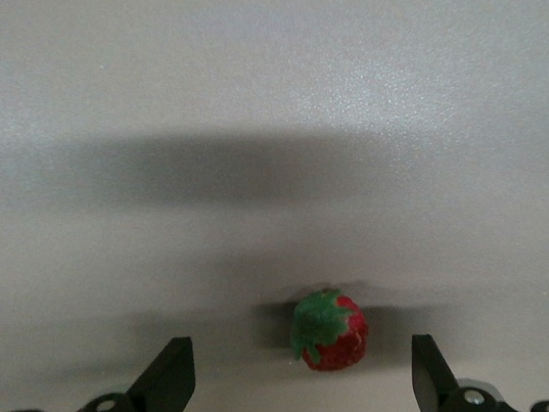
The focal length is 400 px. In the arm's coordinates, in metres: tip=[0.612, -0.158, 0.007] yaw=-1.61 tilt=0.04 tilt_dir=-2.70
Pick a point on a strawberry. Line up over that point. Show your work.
Strawberry: pixel (330, 327)
Where the gripper would land: (303, 348)
Offset right in the image ~ 0.011 m
Offset up in the image ~ 0.013 m
Image right, in the arm's axes = (cos(yaw), sin(yaw)) = (cos(-1.61), sin(-1.61)) = (-0.039, -0.999)
Image up, in the arm's axes = (-sin(yaw), cos(yaw)) = (0.999, -0.039)
Move = offset right * image right + offset up * image up = 0.011 * (-0.039, -0.999) + 0.013 * (0.999, -0.039) = (0.013, -0.011) m
Goal = tip + move = (0.612, -0.158) + (0.013, -0.011) = (0.625, -0.169) m
Length of the move = sqrt(0.013**2 + (-0.011)**2) = 0.017 m
Lined up already (within 0.02 m)? 0.017 < 0.02, so yes
